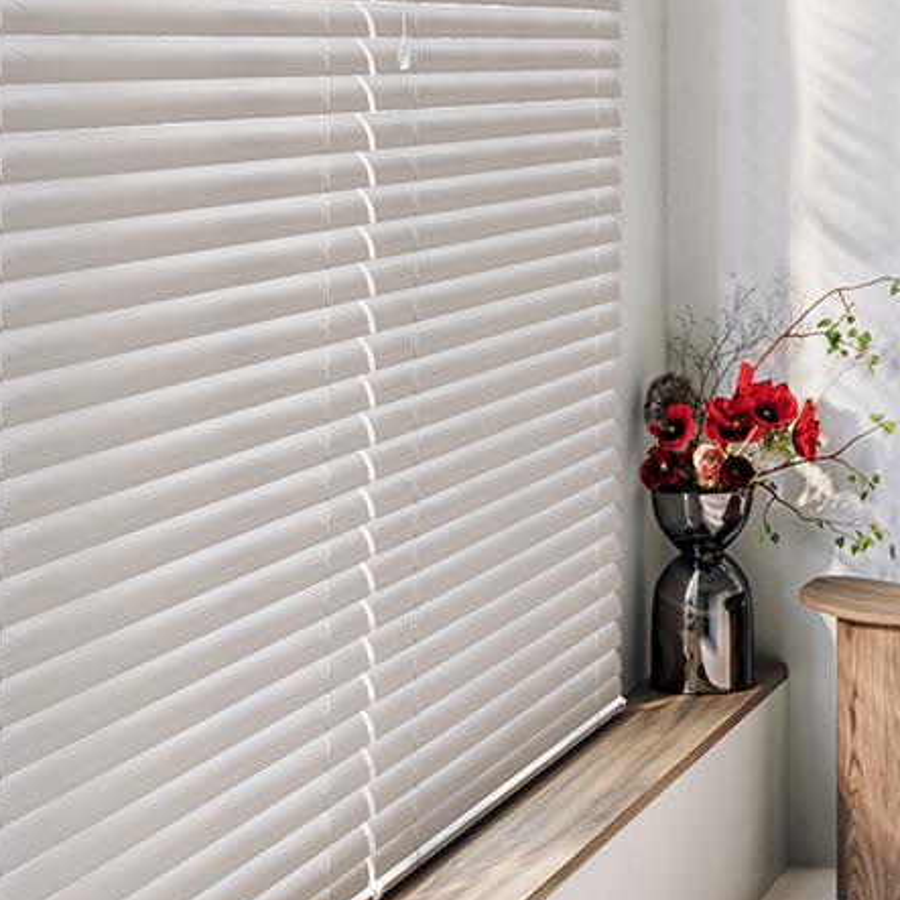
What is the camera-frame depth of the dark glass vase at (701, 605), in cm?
361.3
